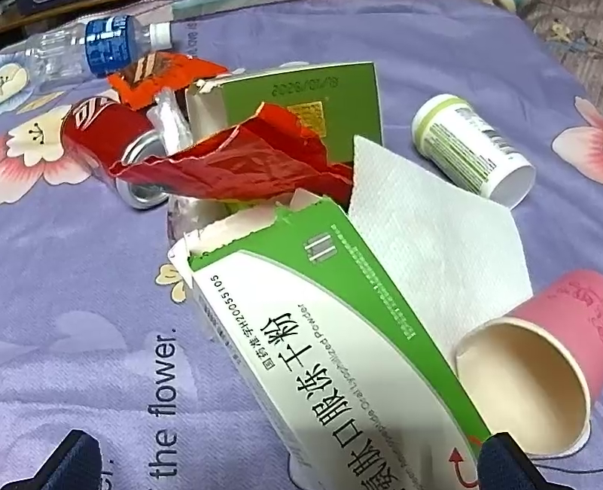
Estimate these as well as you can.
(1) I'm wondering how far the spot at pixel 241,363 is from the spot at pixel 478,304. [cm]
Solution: 15.1 centimeters
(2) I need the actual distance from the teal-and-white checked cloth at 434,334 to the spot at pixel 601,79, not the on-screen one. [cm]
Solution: no teal-and-white checked cloth in this image
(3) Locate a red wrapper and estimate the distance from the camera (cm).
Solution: 240,160, 16.6 centimeters
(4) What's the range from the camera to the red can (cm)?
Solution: 27.8 centimeters
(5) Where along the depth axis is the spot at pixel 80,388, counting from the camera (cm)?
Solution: 21.1 centimeters
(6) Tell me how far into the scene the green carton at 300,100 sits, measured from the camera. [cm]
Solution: 25.4 centimeters
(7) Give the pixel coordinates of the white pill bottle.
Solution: 473,149
